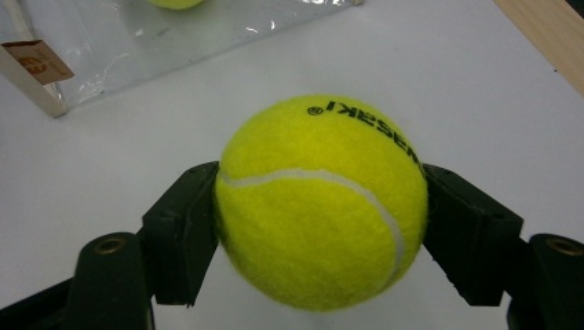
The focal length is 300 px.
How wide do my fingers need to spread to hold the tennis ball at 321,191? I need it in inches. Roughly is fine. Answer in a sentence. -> The tennis ball at 321,191 is roughly 2 in across.
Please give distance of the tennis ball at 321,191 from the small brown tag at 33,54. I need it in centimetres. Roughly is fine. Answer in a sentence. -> As the crow flies, the tennis ball at 321,191 to the small brown tag at 33,54 is 18 cm.
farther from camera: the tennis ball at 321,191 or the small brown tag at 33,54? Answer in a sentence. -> Comparing the small brown tag at 33,54 and the tennis ball at 321,191, the more distant object is the small brown tag.
